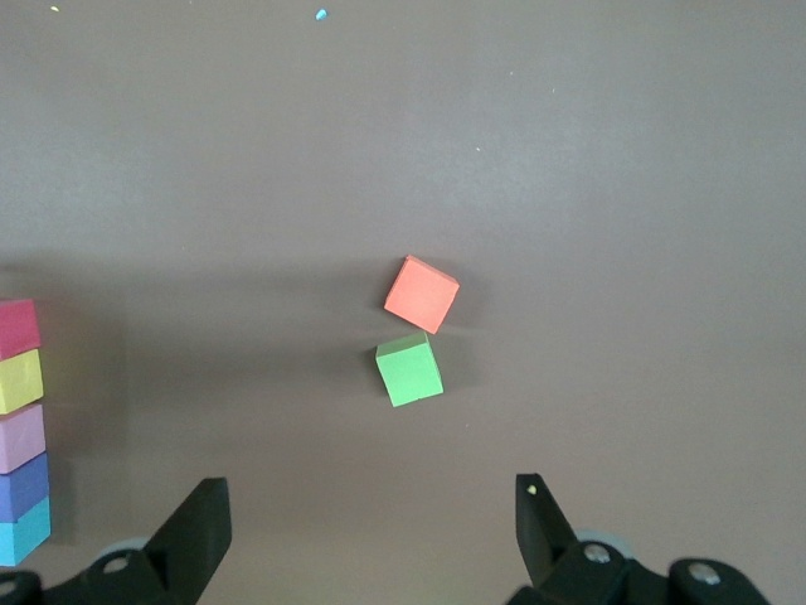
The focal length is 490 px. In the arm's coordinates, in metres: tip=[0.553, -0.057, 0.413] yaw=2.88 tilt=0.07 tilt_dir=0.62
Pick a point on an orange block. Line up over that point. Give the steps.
Orange block: pixel (421, 296)
Going straight down, the gripper lands at: (407, 303)
Error right in the image ≈ 0.015 m
Error up in the image ≈ 0.007 m
Image right, in the arm's axes = (cos(yaw), sin(yaw)) = (cos(2.88), sin(2.88)) = (-0.966, 0.259)
Image up, in the arm's axes = (-sin(yaw), cos(yaw)) = (-0.259, -0.966)
Move = error right × image right + error up × image up = 0.015 × (-0.966, 0.259) + 0.007 × (-0.259, -0.966) = (-0.016, -0.003) m
Goal = tip + move = (0.553, -0.057) + (-0.016, -0.003) = (0.537, -0.060) m
Length of the move = √((-0.016)² + (-0.003)²) = 0.016 m
Lined up to begin with (within 0.02 m)? 0.016 < 0.02, so yes
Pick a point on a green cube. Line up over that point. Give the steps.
Green cube: pixel (407, 364)
Going straight down, the gripper lands at: (407, 303)
Error right in the image ≈ -0.001 m
Error up in the image ≈ -0.067 m
Image right, in the arm's axes = (cos(yaw), sin(yaw)) = (cos(2.88), sin(2.88)) = (-0.966, 0.259)
Image up, in the arm's axes = (-sin(yaw), cos(yaw)) = (-0.259, -0.966)
Move = error right × image right + error up × image up = -0.001 × (-0.966, 0.259) + (-0.067) × (-0.259, -0.966) = (0.018, 0.064) m
Goal = tip + move = (0.553, -0.057) + (0.018, 0.064) = (0.571, 0.007) m
Length of the move = √(0.018² + 0.064²) = 0.066 m
Lined up to begin with (within 0.02 m)? 0.066 ≥ 0.02, so no
